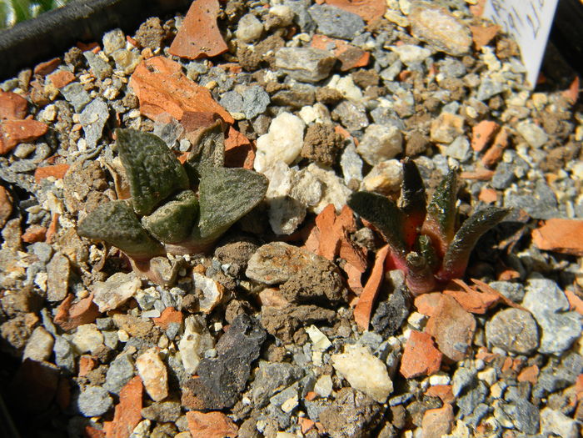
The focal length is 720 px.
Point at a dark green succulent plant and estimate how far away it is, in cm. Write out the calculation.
Location: (172, 198)
Edges: (77, 229), (264, 176)
Size in the image = sqrt((264 - 77)^2 + (229 - 176)^2) = 194 px
Physical size: about 2.6 cm
Depth = focal length * physical size / size in the image = 720 * 2.6 / 194 = 9.6 cm
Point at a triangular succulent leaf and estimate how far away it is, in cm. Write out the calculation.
Location: (442, 213)
Edges: (438, 254), (450, 169)
Size in the image = sqrt((450 - 438)^2 + (254 - 169)^2) = 86 px
Physical size: about 1.2 cm
Depth = focal length * physical size / size in the image = 720 * 1.2 / 86 = 10.0 cm
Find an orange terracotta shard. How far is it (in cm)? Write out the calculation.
Location: (171, 91)
Edges: (132, 74), (233, 119)
Size in the image = sqrt((233 - 132)^2 + (119 - 74)^2) = 111 px
Physical size: about 1.7 cm
Depth = focal length * physical size / size in the image = 720 * 1.7 / 111 = 11.0 cm
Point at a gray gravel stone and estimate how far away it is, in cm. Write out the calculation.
Location: (552, 315)
Edges: (536, 279), (566, 348)
Size in the image = sqrt((566 - 536)^2 + (348 - 279)^2) = 75 px
Physical size: about 1.1 cm
Depth = focal length * physical size / size in the image = 720 * 1.1 / 75 = 10.6 cm
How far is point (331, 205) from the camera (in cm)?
10.7
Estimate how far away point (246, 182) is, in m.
0.096
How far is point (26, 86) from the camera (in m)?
0.114
